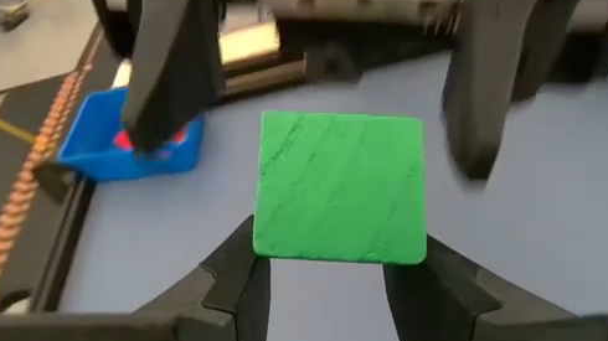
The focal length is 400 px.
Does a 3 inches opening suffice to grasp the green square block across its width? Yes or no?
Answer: yes
